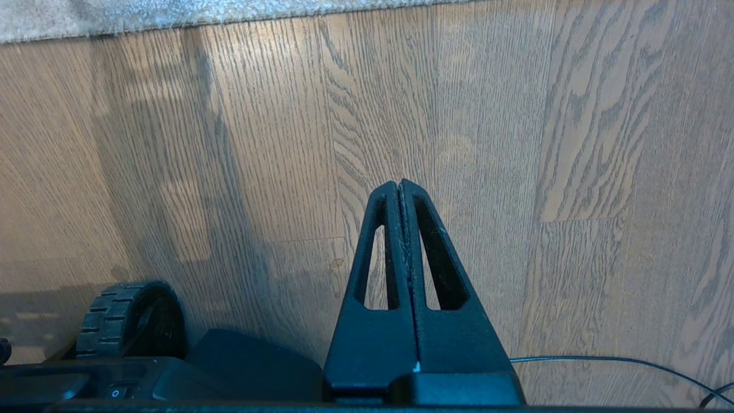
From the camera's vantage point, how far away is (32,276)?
53.3 centimetres

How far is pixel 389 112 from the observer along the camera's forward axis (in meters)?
0.431

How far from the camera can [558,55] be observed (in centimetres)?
40.2

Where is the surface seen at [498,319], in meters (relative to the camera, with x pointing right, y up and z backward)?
(0.194, -0.162, -0.547)

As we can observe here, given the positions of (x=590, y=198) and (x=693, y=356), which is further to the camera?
(x=693, y=356)

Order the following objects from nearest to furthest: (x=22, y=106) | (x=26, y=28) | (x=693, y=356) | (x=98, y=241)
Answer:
(x=26, y=28) < (x=22, y=106) < (x=98, y=241) < (x=693, y=356)

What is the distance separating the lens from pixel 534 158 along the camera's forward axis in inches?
17.64

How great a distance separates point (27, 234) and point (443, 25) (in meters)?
0.602

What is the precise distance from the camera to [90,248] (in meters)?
0.512

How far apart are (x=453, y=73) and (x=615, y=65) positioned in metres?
0.180

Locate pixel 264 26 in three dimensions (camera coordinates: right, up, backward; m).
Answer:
(-0.111, 0.197, -0.396)

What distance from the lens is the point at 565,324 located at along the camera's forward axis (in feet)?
1.800

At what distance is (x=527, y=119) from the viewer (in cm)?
42.9

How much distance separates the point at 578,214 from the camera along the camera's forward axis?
1.566ft

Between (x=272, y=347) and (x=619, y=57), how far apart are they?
0.587m

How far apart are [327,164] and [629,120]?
363 millimetres

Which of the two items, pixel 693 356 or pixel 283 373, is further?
pixel 693 356

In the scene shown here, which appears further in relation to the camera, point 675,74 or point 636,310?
point 636,310

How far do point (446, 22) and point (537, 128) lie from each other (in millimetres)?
162

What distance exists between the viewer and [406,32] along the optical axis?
395 mm

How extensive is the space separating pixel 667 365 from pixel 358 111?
631mm

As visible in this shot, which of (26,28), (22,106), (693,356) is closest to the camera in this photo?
(26,28)

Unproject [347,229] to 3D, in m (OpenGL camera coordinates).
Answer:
(-0.026, -0.027, -0.494)
